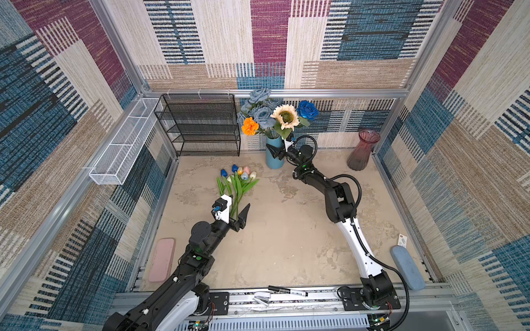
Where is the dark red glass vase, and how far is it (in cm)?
(358, 159), 106.1 cm
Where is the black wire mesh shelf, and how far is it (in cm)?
(201, 124), 113.0 cm
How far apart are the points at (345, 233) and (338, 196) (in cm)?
13.7
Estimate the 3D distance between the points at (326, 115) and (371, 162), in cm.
38.6
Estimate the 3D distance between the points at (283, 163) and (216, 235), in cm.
61.6
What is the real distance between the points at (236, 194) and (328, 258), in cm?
50.3
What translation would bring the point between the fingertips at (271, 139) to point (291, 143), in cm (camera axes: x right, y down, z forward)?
9.0, 3.1, -9.6
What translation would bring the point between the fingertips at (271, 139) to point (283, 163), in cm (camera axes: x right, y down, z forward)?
6.7, 11.6, 12.6
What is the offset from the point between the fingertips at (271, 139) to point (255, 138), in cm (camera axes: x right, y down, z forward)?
-8.8, -3.3, 17.2
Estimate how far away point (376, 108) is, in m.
1.08
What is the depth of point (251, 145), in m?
1.25
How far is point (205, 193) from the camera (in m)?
1.05
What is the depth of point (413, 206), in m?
0.98
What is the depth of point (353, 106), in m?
1.08
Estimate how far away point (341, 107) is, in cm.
107.8
